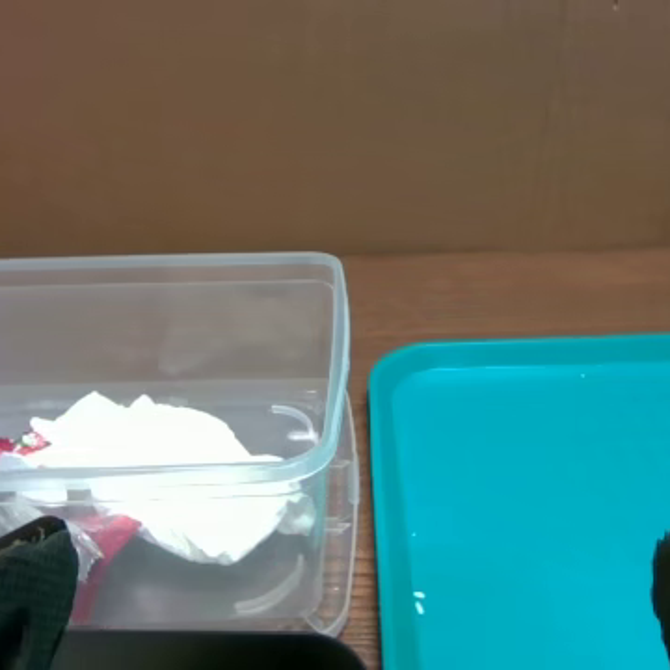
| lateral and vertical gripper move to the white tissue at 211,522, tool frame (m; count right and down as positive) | (-0.056, 0.082) |
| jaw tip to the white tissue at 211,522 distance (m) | 0.137 |
